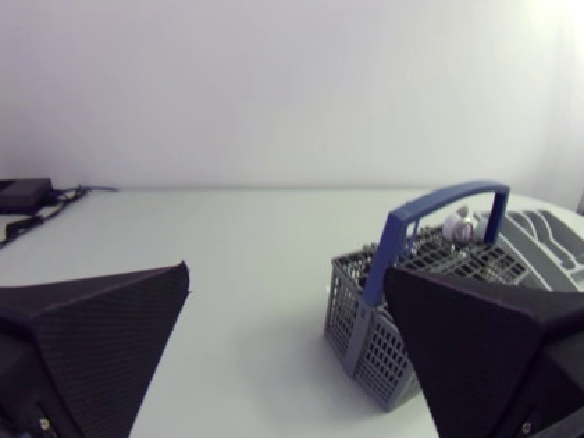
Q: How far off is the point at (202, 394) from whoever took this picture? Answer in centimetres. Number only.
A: 29.9
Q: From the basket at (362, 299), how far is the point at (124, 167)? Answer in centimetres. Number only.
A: 69.3
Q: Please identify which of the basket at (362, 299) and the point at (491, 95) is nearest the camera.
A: basket at (362, 299)
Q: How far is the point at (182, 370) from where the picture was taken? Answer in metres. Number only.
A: 0.324
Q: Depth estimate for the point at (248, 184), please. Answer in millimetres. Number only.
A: 790
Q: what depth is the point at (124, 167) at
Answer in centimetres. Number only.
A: 72.3
